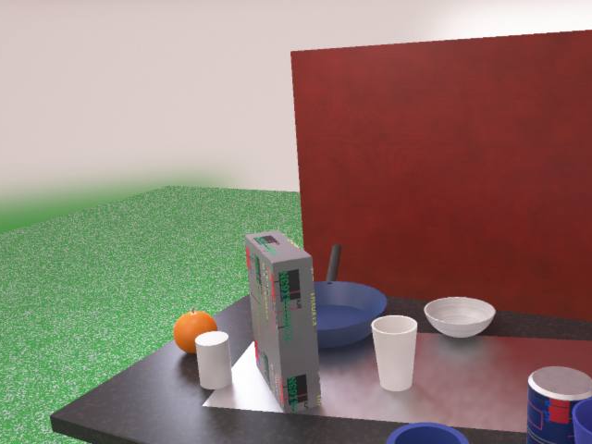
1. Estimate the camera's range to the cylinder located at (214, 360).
approximately 93.8 cm
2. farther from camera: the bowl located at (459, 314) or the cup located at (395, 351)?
the bowl
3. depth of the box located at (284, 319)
approximately 83.2 cm
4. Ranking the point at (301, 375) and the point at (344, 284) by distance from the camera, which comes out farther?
the point at (344, 284)
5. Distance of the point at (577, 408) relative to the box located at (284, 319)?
approximately 37.7 cm
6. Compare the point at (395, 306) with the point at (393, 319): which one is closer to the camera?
the point at (393, 319)
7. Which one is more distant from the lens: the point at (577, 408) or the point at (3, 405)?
the point at (3, 405)
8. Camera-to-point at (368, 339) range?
approximately 107.9 cm
